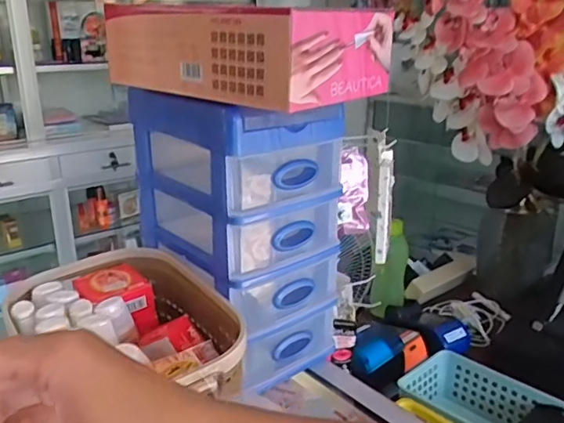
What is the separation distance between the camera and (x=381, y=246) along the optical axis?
2.105 feet

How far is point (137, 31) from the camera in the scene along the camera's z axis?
0.442m

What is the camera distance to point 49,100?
2.093 m

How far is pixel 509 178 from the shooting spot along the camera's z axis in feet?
3.488

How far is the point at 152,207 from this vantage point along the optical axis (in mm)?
551

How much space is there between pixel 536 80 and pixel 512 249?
352 mm

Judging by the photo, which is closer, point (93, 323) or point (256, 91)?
point (256, 91)

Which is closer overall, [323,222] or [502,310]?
[323,222]

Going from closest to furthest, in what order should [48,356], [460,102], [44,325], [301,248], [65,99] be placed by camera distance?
[48,356]
[44,325]
[301,248]
[460,102]
[65,99]

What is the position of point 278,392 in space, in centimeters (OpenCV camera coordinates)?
(-0.5, 24.0, 71.3)

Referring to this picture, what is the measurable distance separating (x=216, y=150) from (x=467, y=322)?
2.589 feet

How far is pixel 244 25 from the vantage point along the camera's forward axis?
37.2 centimetres

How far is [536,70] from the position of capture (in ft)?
3.200

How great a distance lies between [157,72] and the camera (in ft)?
1.452

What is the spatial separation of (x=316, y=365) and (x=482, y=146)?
717 millimetres

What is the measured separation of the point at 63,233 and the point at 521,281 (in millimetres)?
1336

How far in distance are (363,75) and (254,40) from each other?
0.104m

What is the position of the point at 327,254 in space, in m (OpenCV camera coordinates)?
(0.045, 0.042, 0.534)

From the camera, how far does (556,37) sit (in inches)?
37.05

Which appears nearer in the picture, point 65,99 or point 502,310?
point 502,310

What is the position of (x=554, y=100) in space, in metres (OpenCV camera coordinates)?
(0.502, -0.204, 0.989)

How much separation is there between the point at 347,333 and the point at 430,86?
66.3 cm

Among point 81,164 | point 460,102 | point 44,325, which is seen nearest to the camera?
point 44,325
